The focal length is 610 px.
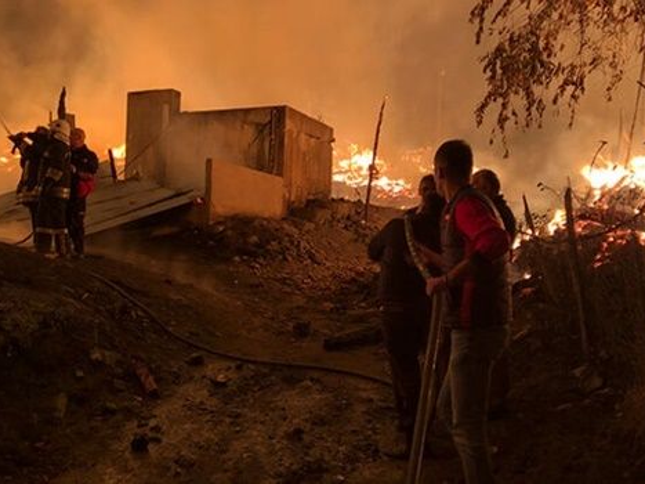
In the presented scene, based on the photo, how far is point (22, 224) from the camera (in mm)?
14125

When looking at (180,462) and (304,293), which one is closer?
(180,462)

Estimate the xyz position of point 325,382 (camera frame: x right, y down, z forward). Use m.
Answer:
(0.03, 1.50, 6.47)

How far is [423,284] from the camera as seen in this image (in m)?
4.74

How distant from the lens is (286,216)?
16959mm

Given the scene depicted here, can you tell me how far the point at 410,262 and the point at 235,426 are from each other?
223 cm

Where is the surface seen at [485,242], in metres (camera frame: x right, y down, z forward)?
(0.88, 0.00, 3.26)

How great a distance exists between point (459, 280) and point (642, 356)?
219 cm

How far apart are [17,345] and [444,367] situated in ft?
12.7

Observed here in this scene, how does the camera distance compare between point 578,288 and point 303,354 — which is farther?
point 303,354

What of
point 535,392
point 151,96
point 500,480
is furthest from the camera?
point 151,96

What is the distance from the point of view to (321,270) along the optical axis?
541 inches

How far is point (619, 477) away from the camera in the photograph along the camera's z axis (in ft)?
12.7

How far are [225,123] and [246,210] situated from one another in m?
3.24

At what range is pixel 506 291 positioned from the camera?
351 cm

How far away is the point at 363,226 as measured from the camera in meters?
18.5

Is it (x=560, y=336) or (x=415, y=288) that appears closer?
(x=415, y=288)

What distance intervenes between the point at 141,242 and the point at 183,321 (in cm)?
599

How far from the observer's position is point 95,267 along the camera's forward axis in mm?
9136

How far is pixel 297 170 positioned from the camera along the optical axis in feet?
57.7

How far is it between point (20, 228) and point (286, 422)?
35.6 ft

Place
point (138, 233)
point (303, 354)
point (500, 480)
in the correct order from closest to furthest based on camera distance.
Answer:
point (500, 480), point (303, 354), point (138, 233)

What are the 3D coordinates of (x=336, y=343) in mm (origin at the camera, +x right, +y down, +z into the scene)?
(181, 1336, 7968)
